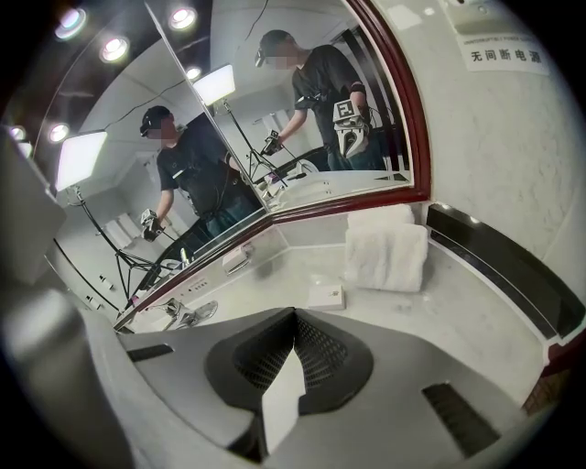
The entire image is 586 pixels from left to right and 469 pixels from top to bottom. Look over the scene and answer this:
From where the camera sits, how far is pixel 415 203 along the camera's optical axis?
0.210 meters

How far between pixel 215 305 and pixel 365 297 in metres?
0.443

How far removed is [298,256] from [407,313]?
11.75 inches

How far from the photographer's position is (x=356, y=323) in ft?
0.242

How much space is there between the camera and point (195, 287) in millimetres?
436

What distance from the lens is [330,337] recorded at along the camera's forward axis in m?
0.063

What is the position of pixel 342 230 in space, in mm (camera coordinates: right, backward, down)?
(116, -325, -19)

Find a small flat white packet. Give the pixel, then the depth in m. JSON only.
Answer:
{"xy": [329, 297], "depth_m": 0.242}

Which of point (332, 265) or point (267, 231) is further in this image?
point (267, 231)

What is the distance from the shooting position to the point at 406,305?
0.182 m

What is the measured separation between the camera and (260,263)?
457mm

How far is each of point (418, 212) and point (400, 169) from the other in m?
0.090

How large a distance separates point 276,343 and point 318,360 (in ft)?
0.096

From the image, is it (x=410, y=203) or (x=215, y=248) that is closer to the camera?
(x=410, y=203)

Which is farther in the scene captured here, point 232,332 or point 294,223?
point 294,223

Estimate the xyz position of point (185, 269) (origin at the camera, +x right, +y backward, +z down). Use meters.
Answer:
(-0.376, -0.398, 0.108)

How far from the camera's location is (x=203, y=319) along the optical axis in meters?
0.370

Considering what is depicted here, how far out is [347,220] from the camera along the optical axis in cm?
30.0
